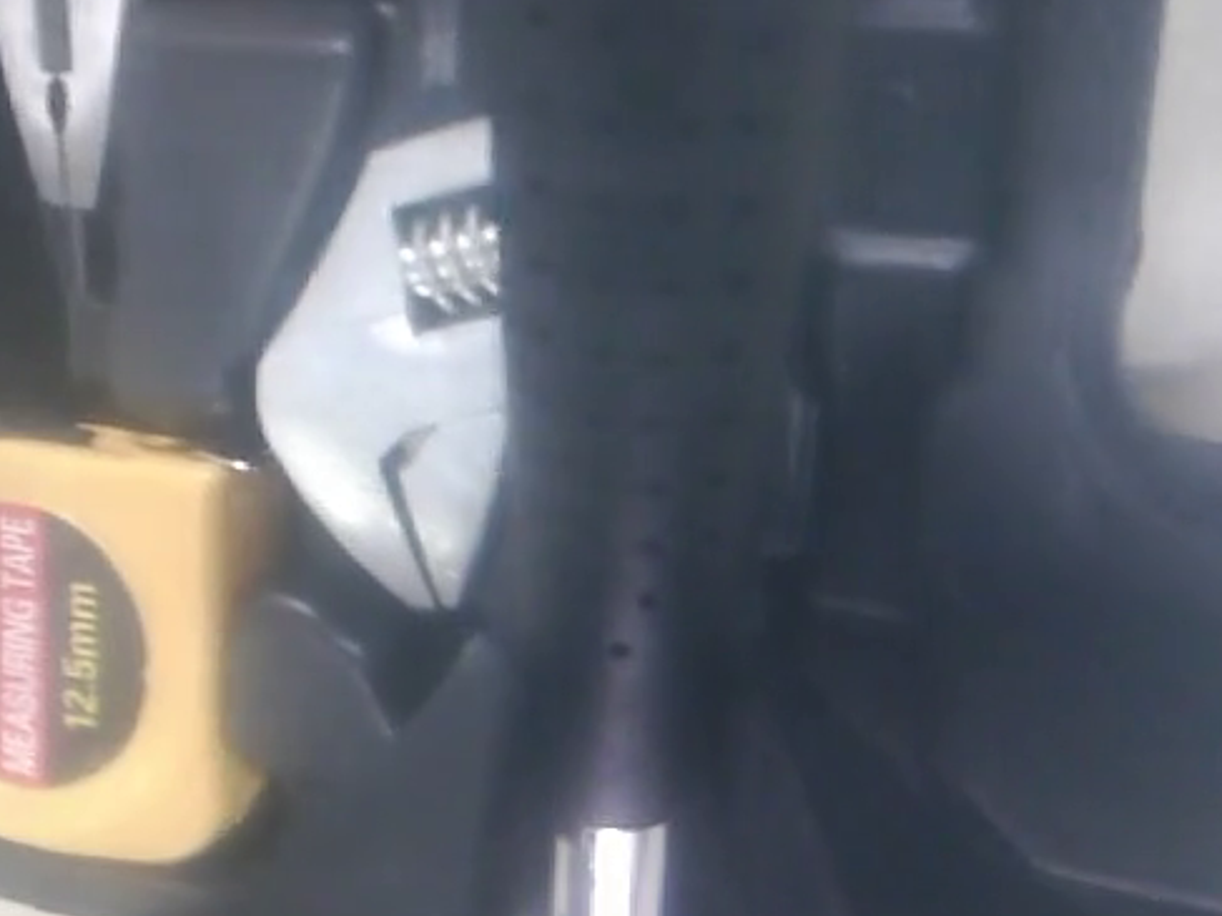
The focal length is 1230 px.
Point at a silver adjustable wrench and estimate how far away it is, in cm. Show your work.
Location: (375, 410)
Endpoints: (381, 149), (381, 585)
Apparent span = 585 − 149 = 436 px
True span ≈ 5.4 cm
Depth = focal length × true span / apparent span = 1230 × 5.4 / 436 = 15.2 cm
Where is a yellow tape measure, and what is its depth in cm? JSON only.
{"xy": [48, 638], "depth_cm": 16.6}
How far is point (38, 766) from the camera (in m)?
0.171
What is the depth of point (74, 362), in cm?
16.8
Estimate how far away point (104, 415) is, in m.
0.165
